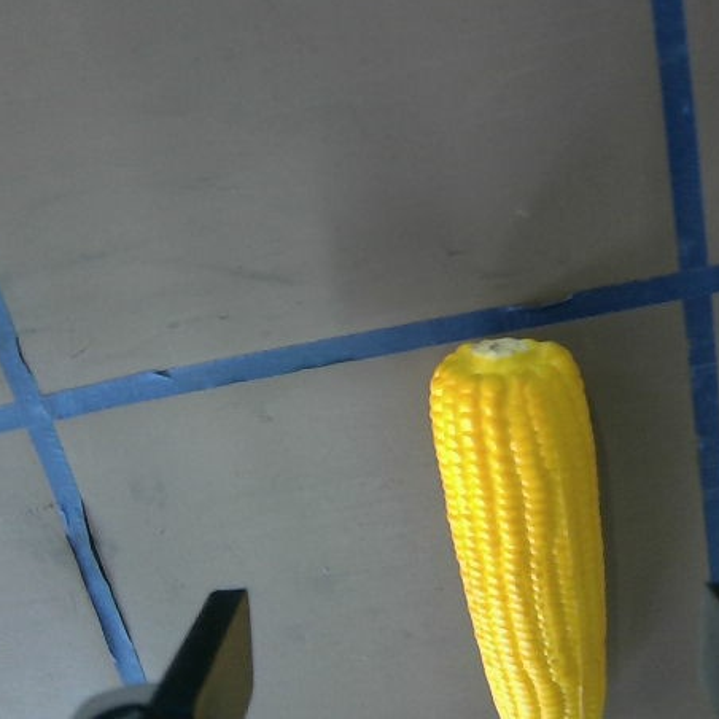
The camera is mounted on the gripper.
[request] Estimate depth: the corn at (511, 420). Answer in inches. Round it.
[reply] Close to 9 inches.
[request] Does reaching the corn mean moving the hand left or right?
[reply] That's right.
